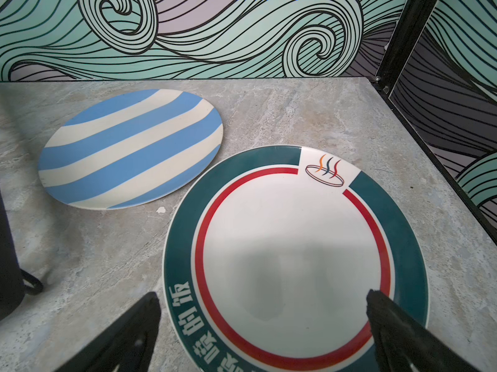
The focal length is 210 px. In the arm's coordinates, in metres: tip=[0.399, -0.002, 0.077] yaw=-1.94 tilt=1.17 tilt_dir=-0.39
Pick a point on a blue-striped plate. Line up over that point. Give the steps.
Blue-striped plate: at (134, 146)
Going straight down, the gripper lands at: (255, 328)
Gap right in the image: about -0.148 m
Gap up in the image: about 0.174 m
Image right, in the arm's axes = (cos(yaw), sin(yaw)) = (cos(-1.94), sin(-1.94)) = (-0.361, -0.933)
Image up, in the arm's axes = (-sin(yaw), cos(yaw)) = (0.933, -0.361)
Move = gap right * image right + gap up * image up = -0.148 * (-0.361, -0.933) + 0.174 * (0.933, -0.361) = (0.216, 0.075) m
Target = tip + move = (0.399, -0.002) + (0.216, 0.075) = (0.615, 0.073) m
Distance to move = sqrt(0.216^2 + 0.075^2) = 0.229 m
Lined up to begin with (within 0.02 m)? 0.229 >= 0.02, so no
